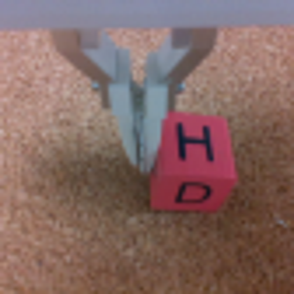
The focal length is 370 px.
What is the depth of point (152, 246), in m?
0.18
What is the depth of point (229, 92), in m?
0.24
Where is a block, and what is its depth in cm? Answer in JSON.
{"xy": [194, 169], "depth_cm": 16.3}
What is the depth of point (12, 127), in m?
0.22
